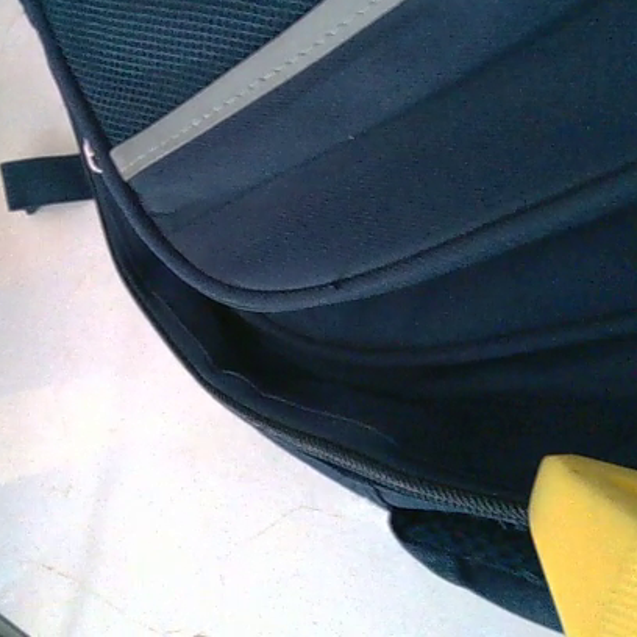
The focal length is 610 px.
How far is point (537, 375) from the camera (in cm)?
14.1
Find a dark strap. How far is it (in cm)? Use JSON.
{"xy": [36, 183], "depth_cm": 31.0}
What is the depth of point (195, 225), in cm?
15.8
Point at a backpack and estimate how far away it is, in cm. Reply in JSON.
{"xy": [414, 138], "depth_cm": 12.0}
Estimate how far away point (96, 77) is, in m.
0.17
